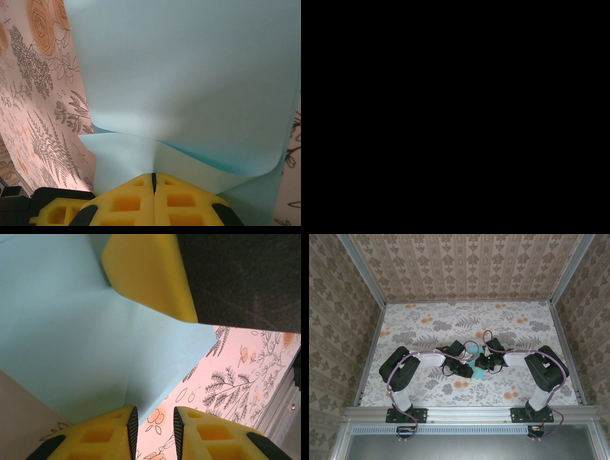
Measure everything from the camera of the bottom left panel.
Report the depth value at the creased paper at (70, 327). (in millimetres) 70 millimetres.
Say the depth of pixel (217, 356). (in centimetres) 13.4 centimetres.
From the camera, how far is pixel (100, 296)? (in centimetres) 7.4 centimetres.
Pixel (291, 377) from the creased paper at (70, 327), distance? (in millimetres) 303 millimetres.
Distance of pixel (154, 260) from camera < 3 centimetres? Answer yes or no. No.
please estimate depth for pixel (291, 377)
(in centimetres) 26.0 centimetres.
